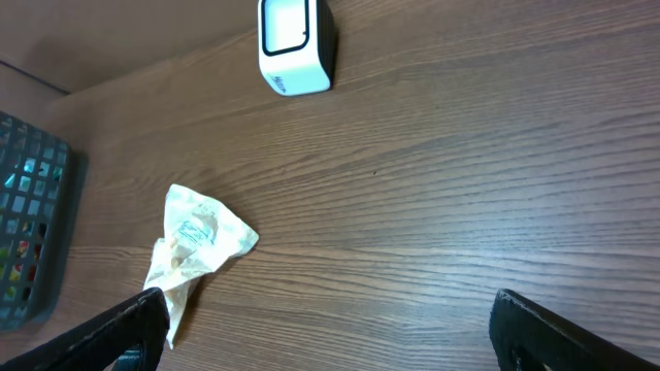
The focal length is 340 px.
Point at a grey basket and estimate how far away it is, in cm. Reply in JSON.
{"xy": [37, 161], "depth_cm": 57.2}
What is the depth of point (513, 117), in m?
0.34
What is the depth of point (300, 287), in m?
0.39
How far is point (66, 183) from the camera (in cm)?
62.1
